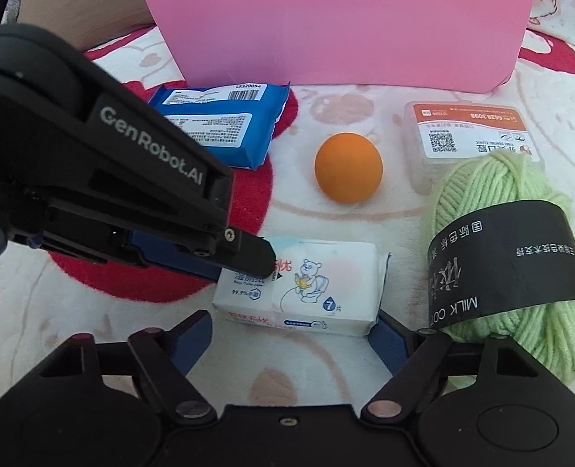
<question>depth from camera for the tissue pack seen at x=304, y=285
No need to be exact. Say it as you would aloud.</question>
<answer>one hundred forty-eight millimetres</answer>
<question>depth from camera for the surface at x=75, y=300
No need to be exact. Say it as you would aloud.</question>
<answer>one hundred ninety-seven millimetres</answer>
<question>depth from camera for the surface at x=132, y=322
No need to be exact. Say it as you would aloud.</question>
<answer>one hundred eighty-five millimetres</answer>
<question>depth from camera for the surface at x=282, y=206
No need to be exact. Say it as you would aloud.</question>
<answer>two hundred thirteen millimetres</answer>
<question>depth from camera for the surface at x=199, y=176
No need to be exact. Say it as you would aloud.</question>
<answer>eighty-six millimetres</answer>
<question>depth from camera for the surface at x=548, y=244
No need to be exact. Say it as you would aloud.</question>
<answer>ninety-five millimetres</answer>
